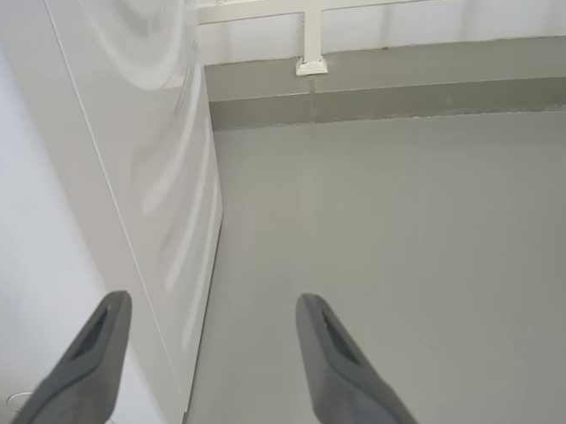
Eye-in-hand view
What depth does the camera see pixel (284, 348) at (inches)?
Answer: 19.3in
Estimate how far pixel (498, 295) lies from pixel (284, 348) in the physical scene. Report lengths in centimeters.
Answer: 26.2cm
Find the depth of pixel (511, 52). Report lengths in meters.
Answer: 0.978m
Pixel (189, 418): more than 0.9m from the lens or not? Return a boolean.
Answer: false
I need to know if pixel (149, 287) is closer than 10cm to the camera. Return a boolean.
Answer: false
